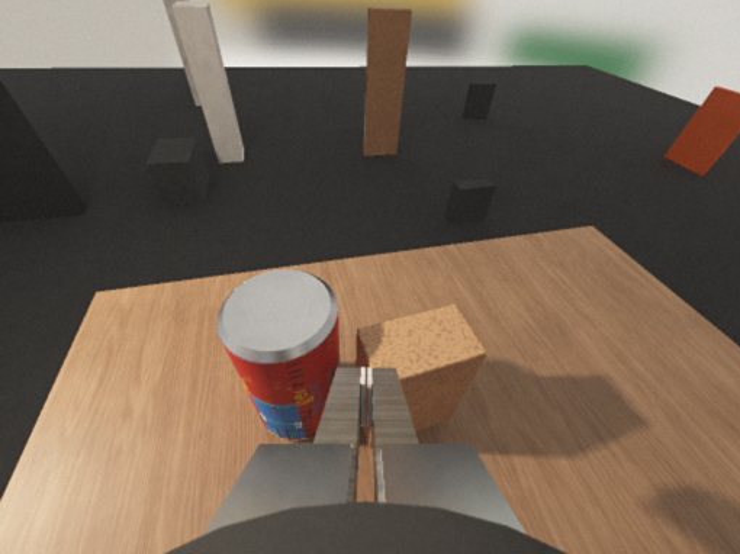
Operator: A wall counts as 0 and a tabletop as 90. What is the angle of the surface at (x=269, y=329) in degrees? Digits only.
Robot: 90
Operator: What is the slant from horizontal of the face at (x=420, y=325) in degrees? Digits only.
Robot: 0
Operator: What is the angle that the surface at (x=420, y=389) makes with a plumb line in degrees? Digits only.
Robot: 0
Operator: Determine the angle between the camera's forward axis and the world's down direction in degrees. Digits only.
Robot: 45
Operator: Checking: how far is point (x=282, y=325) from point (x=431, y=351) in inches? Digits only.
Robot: 3
